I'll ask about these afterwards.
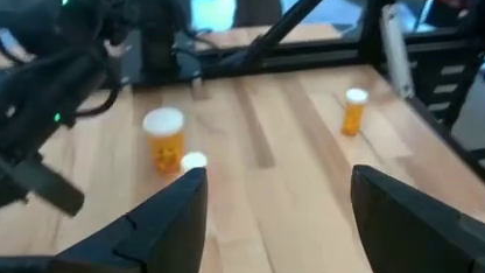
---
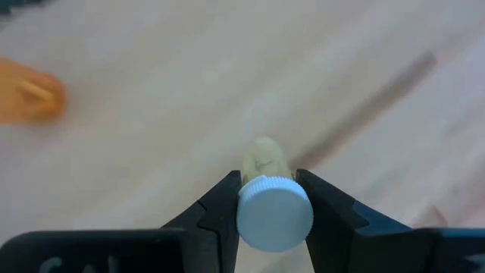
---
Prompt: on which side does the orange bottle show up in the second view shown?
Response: Left

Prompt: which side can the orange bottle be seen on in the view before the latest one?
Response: Left

